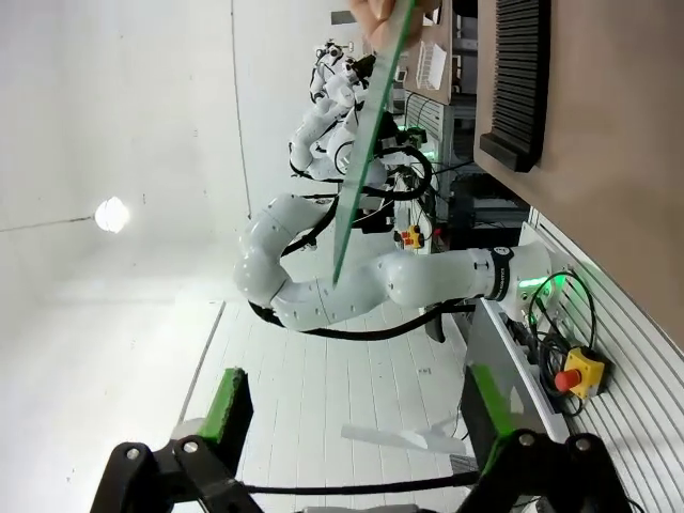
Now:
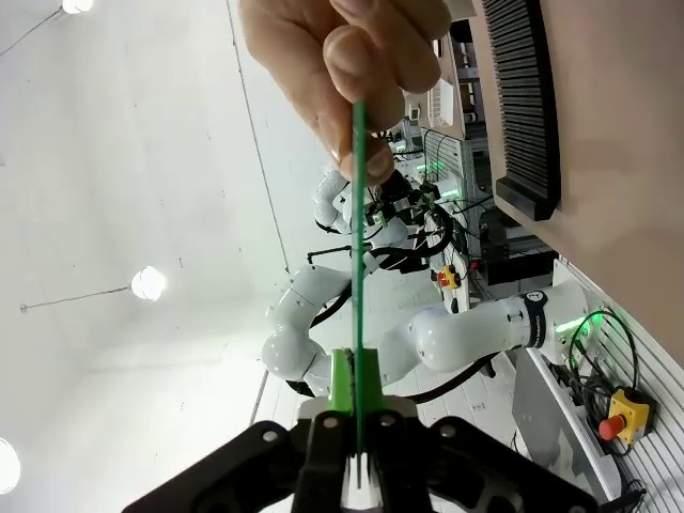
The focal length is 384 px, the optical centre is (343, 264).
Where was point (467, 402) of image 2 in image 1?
[413, 364]
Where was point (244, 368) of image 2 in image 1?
[197, 310]
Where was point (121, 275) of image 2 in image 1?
[85, 205]
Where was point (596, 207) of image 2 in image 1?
[575, 164]
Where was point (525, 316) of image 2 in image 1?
[490, 267]
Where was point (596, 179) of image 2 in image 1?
[578, 138]
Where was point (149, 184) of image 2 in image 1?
[123, 117]
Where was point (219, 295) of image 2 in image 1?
[180, 236]
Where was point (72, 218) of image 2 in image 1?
[42, 145]
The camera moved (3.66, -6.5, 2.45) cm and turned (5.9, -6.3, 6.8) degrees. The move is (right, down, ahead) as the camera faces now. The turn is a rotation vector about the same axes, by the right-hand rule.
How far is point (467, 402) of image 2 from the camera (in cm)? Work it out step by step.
In image 1: (413, 364)
Lens distortion: too large to triangulate
Depth by eye ≈ 302.5 cm
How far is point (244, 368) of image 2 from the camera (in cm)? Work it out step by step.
In image 1: (197, 310)
Lens distortion: too large to triangulate
Depth by eye ≈ 416.5 cm
